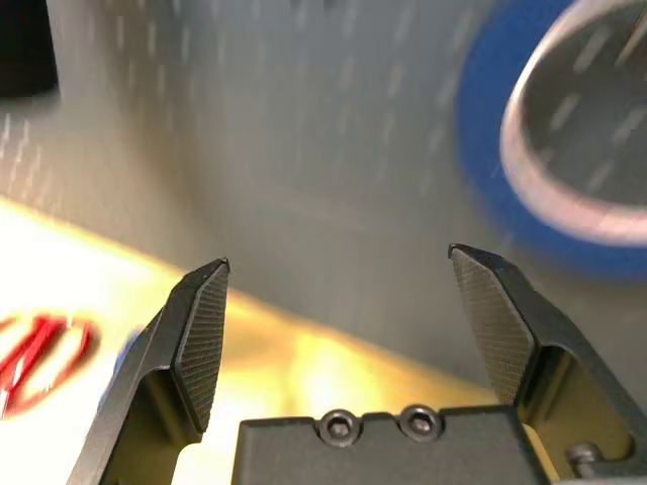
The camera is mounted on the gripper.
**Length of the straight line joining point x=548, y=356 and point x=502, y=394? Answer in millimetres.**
Best guess: 20 mm.

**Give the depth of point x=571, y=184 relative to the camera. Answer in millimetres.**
Its depth is about 207 mm.

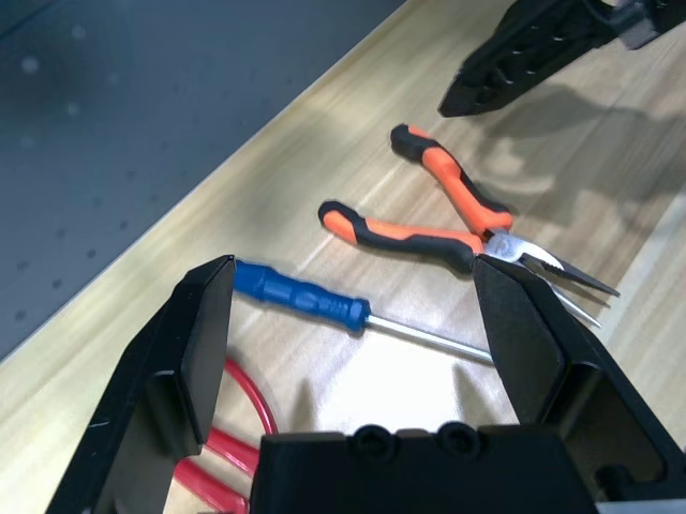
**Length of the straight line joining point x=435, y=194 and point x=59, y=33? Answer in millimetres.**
Best guess: 203 mm.

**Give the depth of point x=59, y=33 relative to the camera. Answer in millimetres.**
Its depth is about 171 mm.

